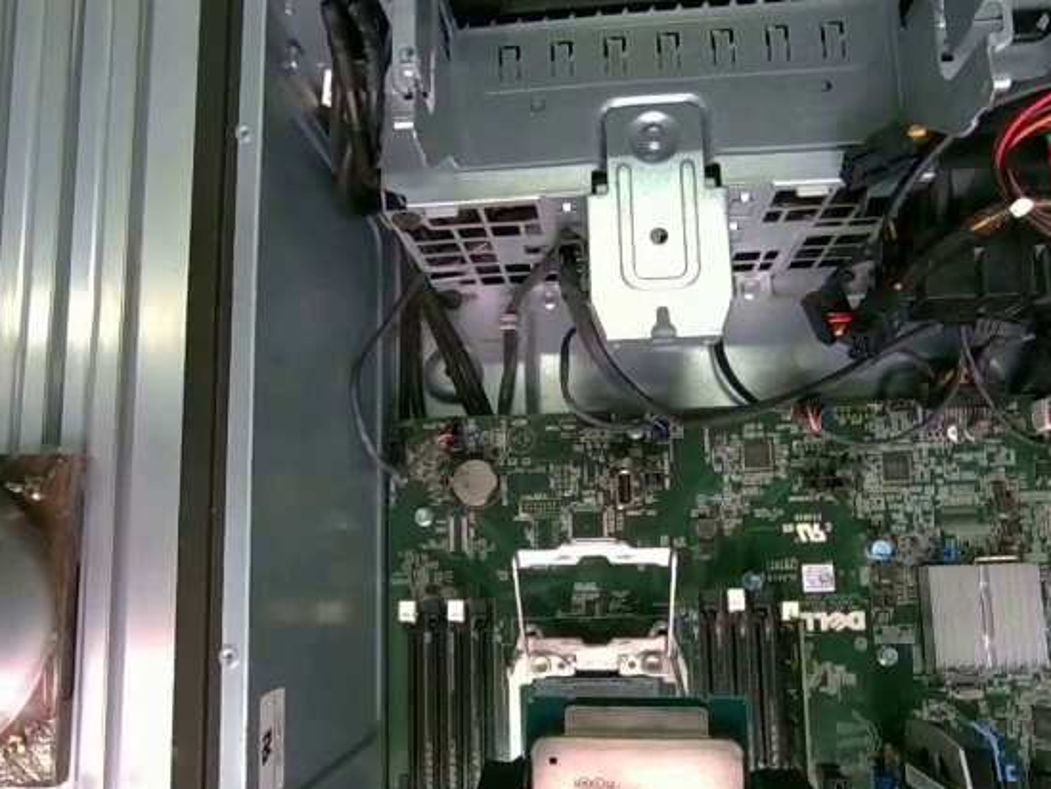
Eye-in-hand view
The width across the finned heatsink works out to 4.7 cm.
Measured point to point, the metal drive cage at column 651, row 198 and the finned heatsink at column 981, row 619 are 21.2 cm apart.
Between the finned heatsink and the metal drive cage, the lens is nearest to the metal drive cage.
